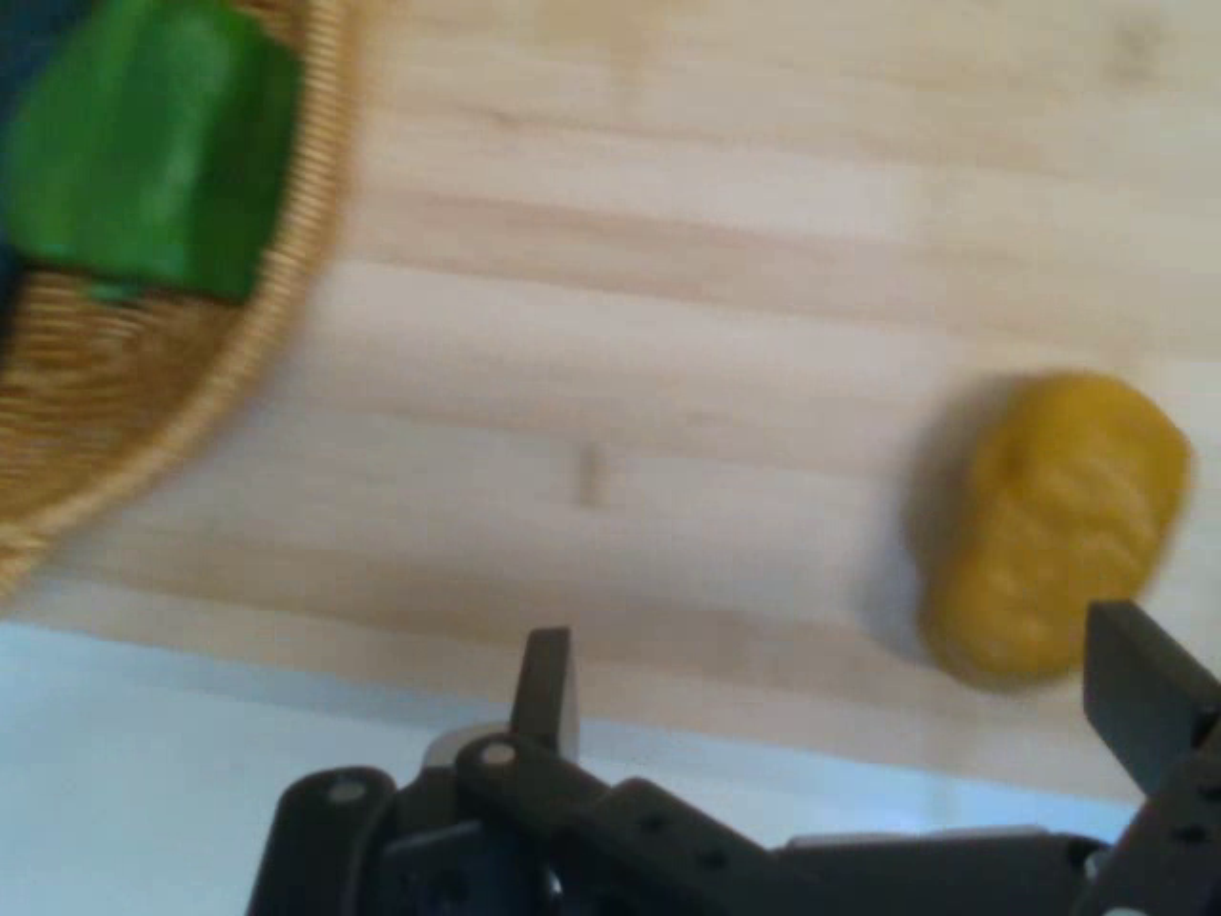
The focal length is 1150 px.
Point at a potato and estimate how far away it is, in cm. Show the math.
Position in the image: (1054, 527)
Opposite edges: (984, 688), (1118, 380)
Size in the image = sqrt((1118 - 984)^2 + (688 - 380)^2) = 336 px
True size: about 9.0 cm
Distance = focal length * true size / size in the image = 1150 * 9.0 / 336 = 30.8 cm
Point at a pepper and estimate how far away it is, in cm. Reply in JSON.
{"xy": [155, 155], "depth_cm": 30.5}
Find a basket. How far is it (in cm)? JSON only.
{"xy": [174, 418], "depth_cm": 34.3}
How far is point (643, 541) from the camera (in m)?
0.364
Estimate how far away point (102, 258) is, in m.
0.314
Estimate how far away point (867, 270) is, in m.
0.342
